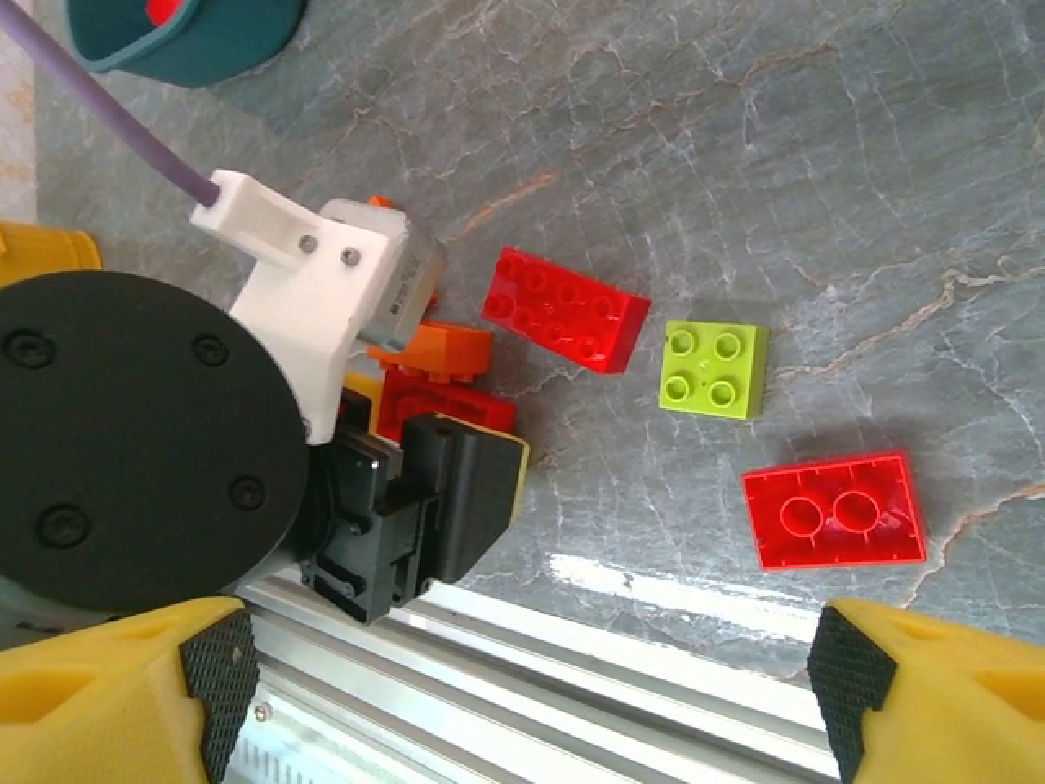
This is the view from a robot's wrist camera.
If this shot were printed on clear film and looked at from the front, would the flat red brick at (833, 512) appear on the left or right of the long red brick at (567, 309)? right
Which way does the lime two-by-two travel if it's shoved outward, away from the photo's middle, left or right? right
If this camera image were flipped horizontally once, which side of the flat red brick at (833, 512) would the long red brick at (567, 309) be on: right or left? right
To push the lime two-by-two off the nearer of the photo's left and right edges, which side of it do I poke, right or left? left
